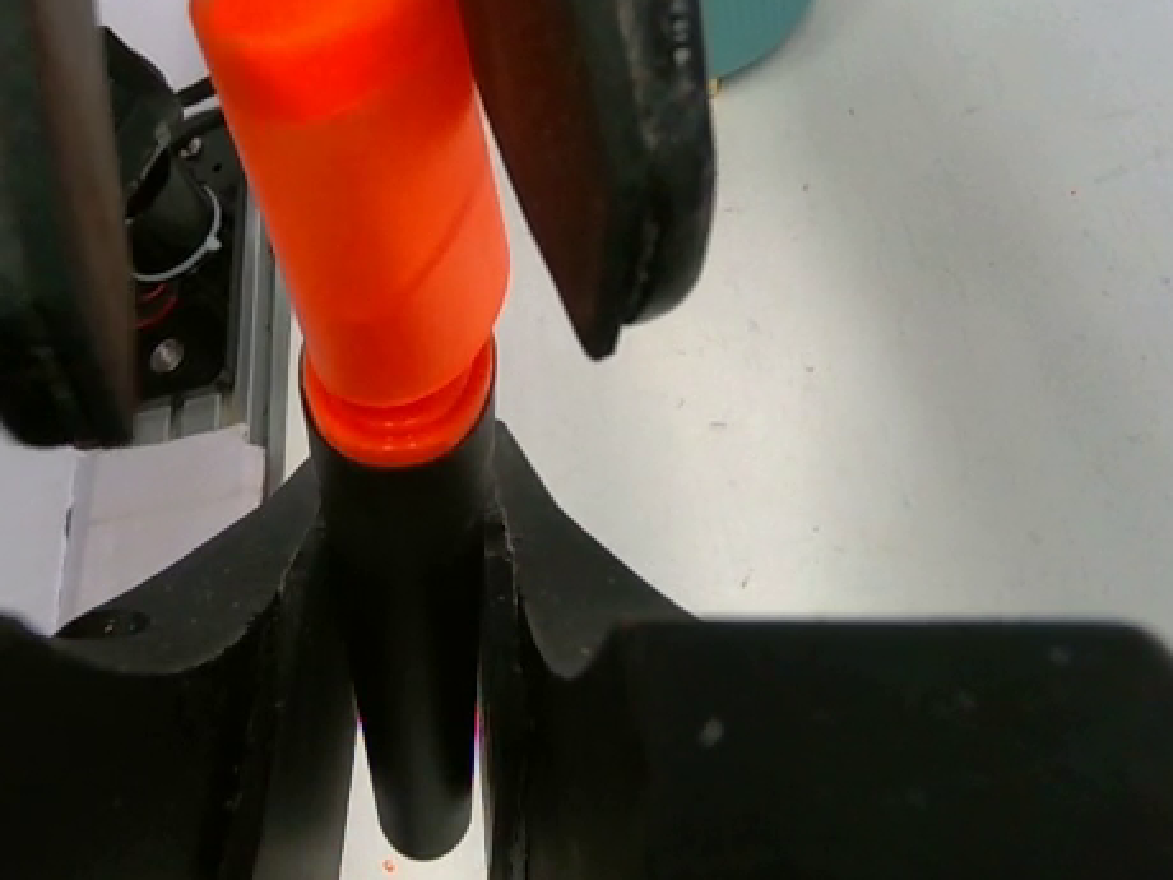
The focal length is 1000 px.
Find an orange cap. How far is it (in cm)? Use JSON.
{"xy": [325, 6], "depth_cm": 6.2}
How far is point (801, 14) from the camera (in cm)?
49.0
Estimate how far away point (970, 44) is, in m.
0.472
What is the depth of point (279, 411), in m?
0.501
